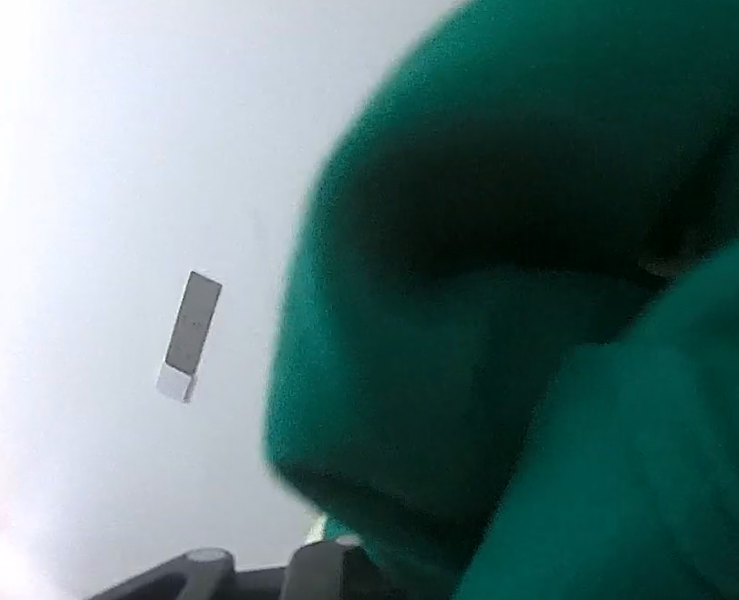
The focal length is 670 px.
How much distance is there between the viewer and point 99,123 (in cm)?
144.6

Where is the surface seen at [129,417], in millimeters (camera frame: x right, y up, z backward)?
(-621, -284, -1628)

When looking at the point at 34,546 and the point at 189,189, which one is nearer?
the point at 189,189

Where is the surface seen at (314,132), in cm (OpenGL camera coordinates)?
(-12.3, 35.0, -138.9)

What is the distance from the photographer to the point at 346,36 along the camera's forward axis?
1341 millimetres

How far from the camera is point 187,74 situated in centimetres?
139.7

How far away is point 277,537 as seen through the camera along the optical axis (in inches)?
65.63

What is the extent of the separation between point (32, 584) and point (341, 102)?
5.793 ft

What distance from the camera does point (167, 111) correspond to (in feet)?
4.66

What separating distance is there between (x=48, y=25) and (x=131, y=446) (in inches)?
41.96

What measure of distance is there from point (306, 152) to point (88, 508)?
116.0 centimetres

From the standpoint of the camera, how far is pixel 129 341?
1569mm

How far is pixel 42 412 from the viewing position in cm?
167.0

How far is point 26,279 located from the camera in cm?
156.8

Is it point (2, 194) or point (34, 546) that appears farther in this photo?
point (34, 546)

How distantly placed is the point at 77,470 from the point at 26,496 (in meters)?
0.25

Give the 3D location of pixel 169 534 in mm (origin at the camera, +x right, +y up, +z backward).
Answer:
(-570, -625, -1721)

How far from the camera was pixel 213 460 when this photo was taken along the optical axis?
162.4 cm

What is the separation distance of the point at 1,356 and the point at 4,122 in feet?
2.00

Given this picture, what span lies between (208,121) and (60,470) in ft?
3.40
